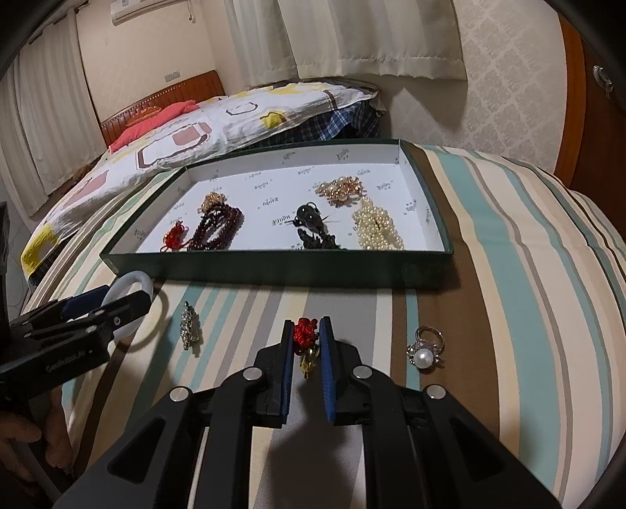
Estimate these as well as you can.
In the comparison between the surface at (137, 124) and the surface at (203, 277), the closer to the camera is the surface at (203, 277).
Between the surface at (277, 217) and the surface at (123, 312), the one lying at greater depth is the surface at (277, 217).
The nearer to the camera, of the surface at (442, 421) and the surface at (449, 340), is the surface at (442, 421).
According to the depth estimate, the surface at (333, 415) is 6.2 centimeters from the camera.
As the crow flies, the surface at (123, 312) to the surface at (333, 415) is 14.2 centimeters.
